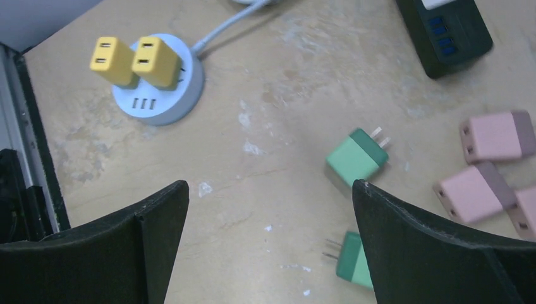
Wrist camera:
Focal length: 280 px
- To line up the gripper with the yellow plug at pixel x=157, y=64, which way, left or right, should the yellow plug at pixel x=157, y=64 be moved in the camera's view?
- right
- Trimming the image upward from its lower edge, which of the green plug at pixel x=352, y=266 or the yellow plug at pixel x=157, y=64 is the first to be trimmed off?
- the green plug
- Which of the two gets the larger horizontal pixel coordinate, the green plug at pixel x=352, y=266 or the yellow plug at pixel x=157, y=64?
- the green plug
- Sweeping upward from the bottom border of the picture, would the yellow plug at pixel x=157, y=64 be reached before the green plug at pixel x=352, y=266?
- no
